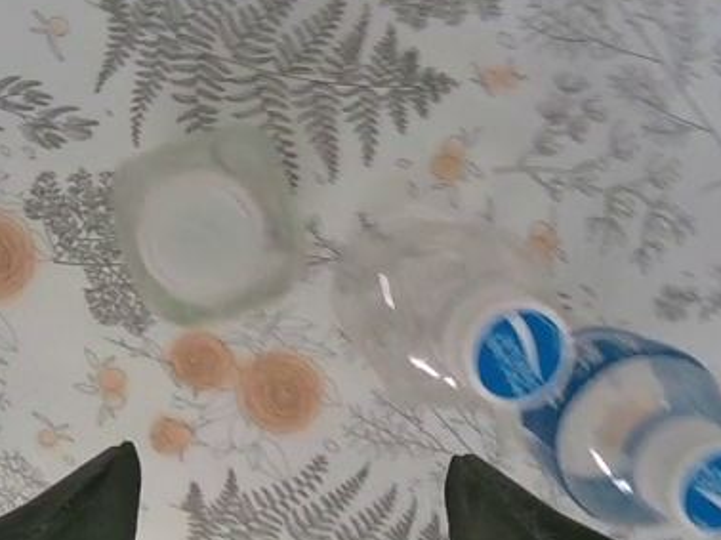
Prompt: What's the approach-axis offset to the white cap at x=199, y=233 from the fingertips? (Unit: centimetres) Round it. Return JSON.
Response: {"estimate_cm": 19}

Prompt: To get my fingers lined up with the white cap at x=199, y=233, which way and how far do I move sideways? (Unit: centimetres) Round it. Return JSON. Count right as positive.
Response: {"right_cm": -5}

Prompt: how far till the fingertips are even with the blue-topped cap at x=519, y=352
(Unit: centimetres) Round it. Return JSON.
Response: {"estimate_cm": 5}

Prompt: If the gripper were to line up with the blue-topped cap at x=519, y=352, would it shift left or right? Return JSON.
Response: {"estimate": "right"}

